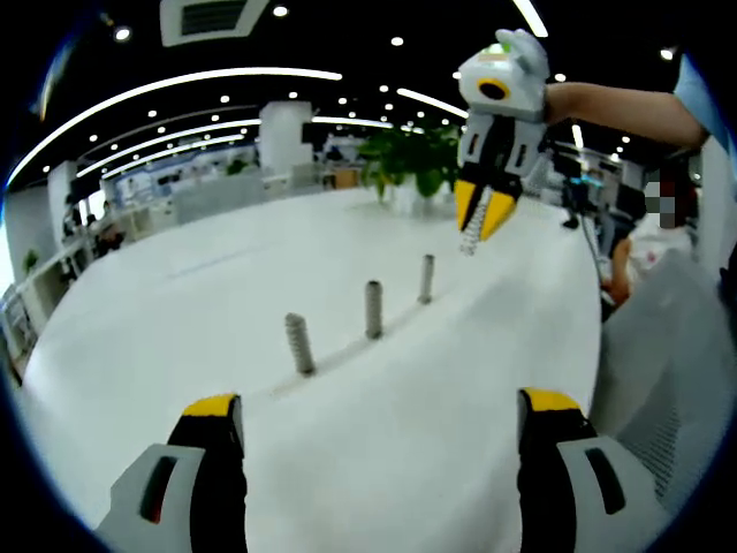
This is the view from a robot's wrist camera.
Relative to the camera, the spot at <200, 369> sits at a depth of eighteen centimetres.
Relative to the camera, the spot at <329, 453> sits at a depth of thirteen centimetres.
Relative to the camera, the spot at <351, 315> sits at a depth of twenty-seven centimetres.
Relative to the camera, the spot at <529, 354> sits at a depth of twenty centimetres.
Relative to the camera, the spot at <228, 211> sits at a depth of eighty-nine centimetres.
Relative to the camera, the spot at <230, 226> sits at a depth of sixty-four centimetres.
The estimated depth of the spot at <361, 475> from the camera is twelve centimetres.
